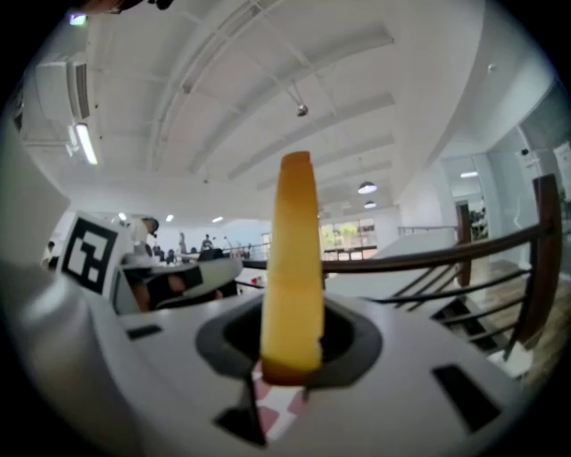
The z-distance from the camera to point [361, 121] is 246 centimeters.
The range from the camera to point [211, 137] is 252 centimeters.
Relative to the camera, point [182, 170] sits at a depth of 337 centimeters.
